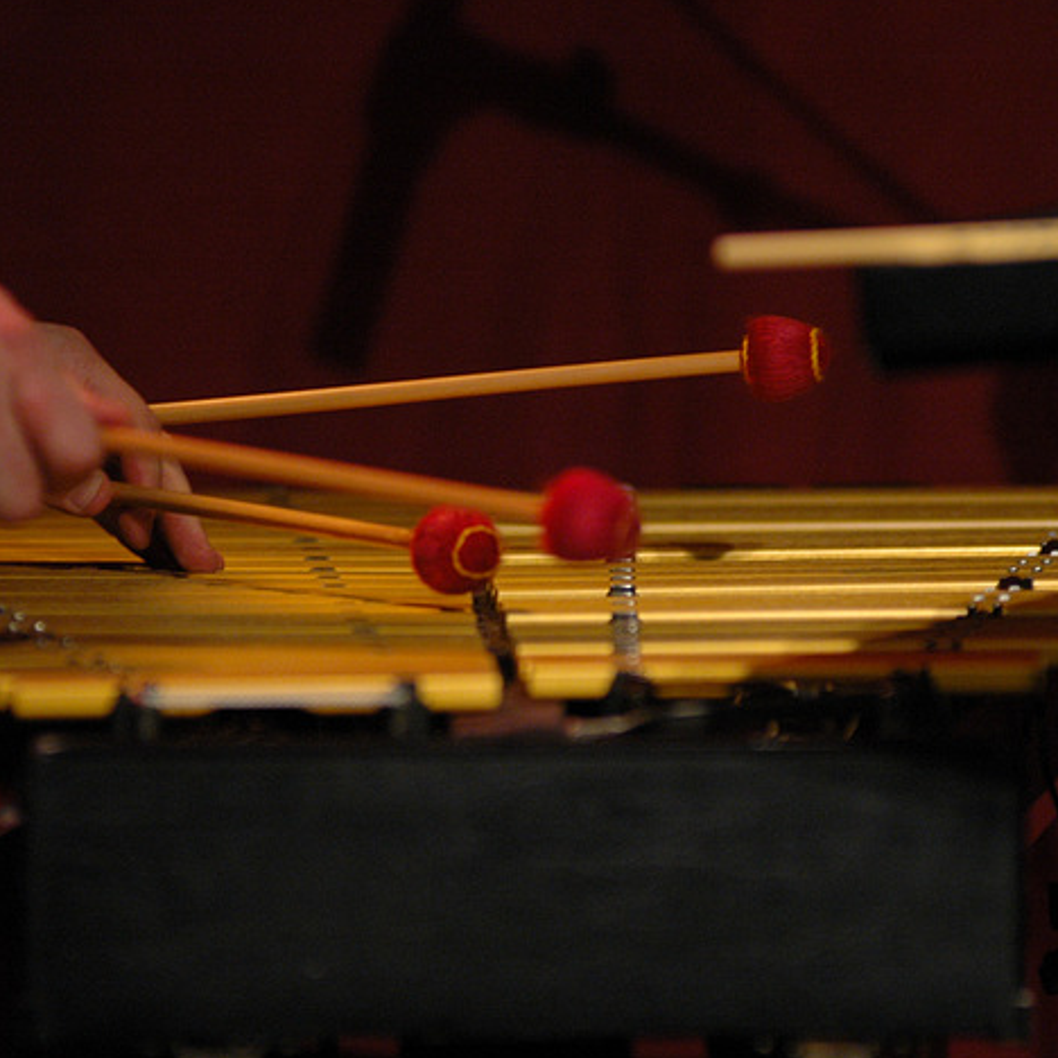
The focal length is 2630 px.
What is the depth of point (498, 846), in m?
0.73
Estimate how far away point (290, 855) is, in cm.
73.0
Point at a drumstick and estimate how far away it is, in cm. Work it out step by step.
Pixel: (756, 360)
Edge pixels: (159, 414), (819, 351)
Size in the image = √((819 - 159)² + (414 - 351)²) = 663 px
True size ≈ 28.0 cm
Depth = focal length × true size / size in the image = 2630 × 28.0 / 663 = 111.1 cm
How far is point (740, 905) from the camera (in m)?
0.73
